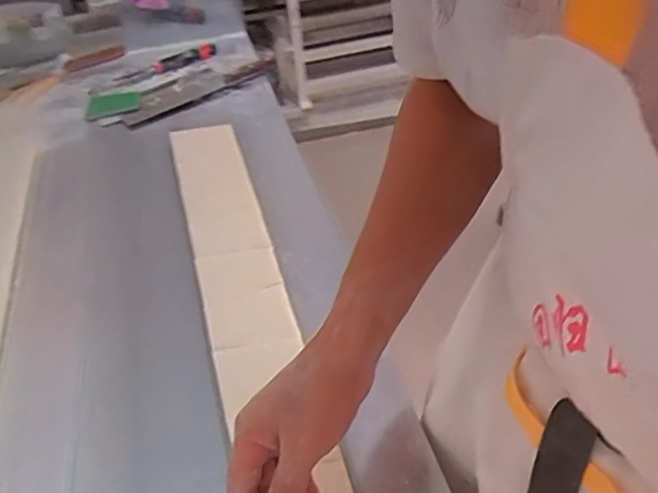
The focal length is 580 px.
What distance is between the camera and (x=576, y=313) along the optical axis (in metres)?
0.337

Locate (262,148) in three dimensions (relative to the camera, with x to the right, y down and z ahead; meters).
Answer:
(-0.117, -0.174, 1.027)

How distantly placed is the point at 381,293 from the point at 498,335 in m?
0.115

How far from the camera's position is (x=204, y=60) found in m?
1.260

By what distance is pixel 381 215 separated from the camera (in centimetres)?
44.5

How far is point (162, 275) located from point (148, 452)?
0.284m

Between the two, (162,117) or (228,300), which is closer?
(228,300)

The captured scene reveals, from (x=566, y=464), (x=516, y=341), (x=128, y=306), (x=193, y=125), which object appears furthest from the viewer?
(x=193, y=125)

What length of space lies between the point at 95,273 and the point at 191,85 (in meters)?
0.519

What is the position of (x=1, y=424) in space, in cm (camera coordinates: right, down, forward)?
(-35.4, 19.2, 62.6)

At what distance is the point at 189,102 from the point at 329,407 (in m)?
0.902

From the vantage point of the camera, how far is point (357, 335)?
1.345 ft

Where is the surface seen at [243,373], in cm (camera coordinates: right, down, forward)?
(-9.6, 14.4, 65.6)

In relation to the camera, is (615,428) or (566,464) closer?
(615,428)

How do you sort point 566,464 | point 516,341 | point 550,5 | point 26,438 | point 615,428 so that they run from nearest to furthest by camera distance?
point 550,5
point 615,428
point 566,464
point 516,341
point 26,438

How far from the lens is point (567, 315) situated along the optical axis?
0.340 metres

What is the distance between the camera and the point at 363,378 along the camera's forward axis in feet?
1.345

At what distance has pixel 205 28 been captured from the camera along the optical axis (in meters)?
1.355

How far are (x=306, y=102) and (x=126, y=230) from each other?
71.72 inches

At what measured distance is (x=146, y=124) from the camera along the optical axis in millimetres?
1096

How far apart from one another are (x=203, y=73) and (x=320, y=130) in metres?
1.465

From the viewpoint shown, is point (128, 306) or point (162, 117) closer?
point (128, 306)

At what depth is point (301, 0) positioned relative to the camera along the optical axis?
2.298m
